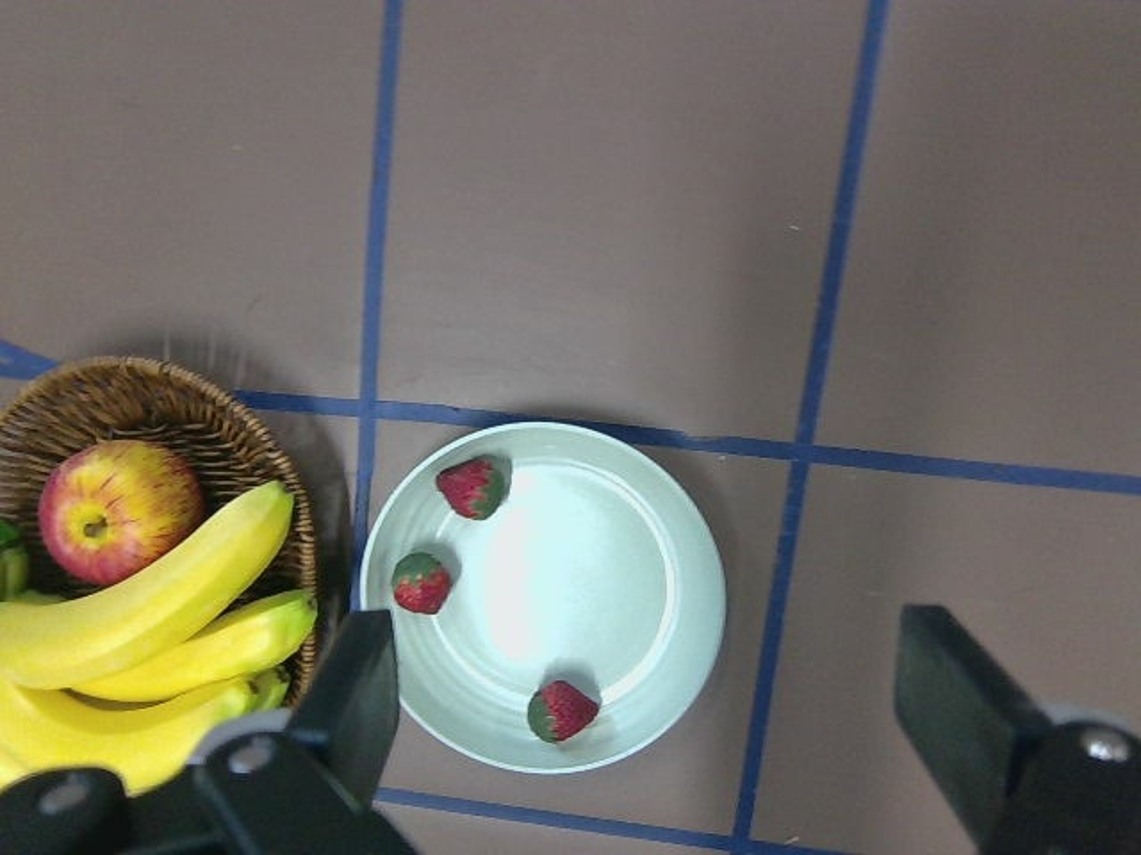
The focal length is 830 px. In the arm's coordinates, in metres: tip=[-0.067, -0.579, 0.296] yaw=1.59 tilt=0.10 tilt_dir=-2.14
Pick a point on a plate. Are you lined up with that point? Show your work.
Plate: at (589, 586)
Spot straight below the gripper: (662, 414)
Error right in the picture ≈ -0.040 m
Error up in the picture ≈ -0.096 m
Picture right, in the arm's axes = (cos(yaw), sin(yaw)) = (cos(1.59), sin(1.59)) = (-0.019, 1.000)
Picture up, in the arm's axes = (-sin(yaw), cos(yaw)) = (-1.000, -0.019)
Move = error right × picture right + error up × picture up = -0.040 × (-0.019, 1.000) + (-0.096) × (-1.000, -0.019) = (0.097, -0.038) m
Target = tip + move = (-0.067, -0.579) + (0.097, -0.038) = (0.030, -0.617) m
Distance to move = √(0.097² + (-0.038)²) = 0.104 m
Lined up (within 0.02 m)? 0.104 ≥ 0.02, so no
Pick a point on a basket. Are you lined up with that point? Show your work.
Basket: at (97, 399)
Spot straight below the gripper: (662, 414)
Error right in the picture ≈ -0.306 m
Error up in the picture ≈ 0.011 m
Picture right, in the arm's axes = (cos(yaw), sin(yaw)) = (cos(1.59), sin(1.59)) = (-0.019, 1.000)
Picture up, in the arm's axes = (-sin(yaw), cos(yaw)) = (-1.000, -0.019)
Move = error right × picture right + error up × picture up = -0.306 × (-0.019, 1.000) + 0.011 × (-1.000, -0.019) = (-0.005, -0.306) m
Target = tip + move = (-0.067, -0.579) + (-0.005, -0.306) = (-0.072, -0.885) m
Distance to move = √((-0.005)² + (-0.306)²) = 0.306 m
Lined up (within 0.02 m)? 0.306 ≥ 0.02, so no
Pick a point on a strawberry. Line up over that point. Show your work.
Strawberry: at (560, 711)
Spot straight below the gripper: (662, 414)
Error right in the picture ≈ -0.055 m
Error up in the picture ≈ -0.160 m
Picture right, in the arm's axes = (cos(yaw), sin(yaw)) = (cos(1.59), sin(1.59)) = (-0.019, 1.000)
Picture up, in the arm's axes = (-sin(yaw), cos(yaw)) = (-1.000, -0.019)
Move = error right × picture right + error up × picture up = -0.055 × (-0.019, 1.000) + (-0.160) × (-1.000, -0.019) = (0.161, -0.052) m
Target = tip + move = (-0.067, -0.579) + (0.161, -0.052) = (0.094, -0.631) m
Distance to move = √(0.161² + (-0.052)²) = 0.169 m
Lined up already (within 0.02 m)? 0.169 ≥ 0.02, so no
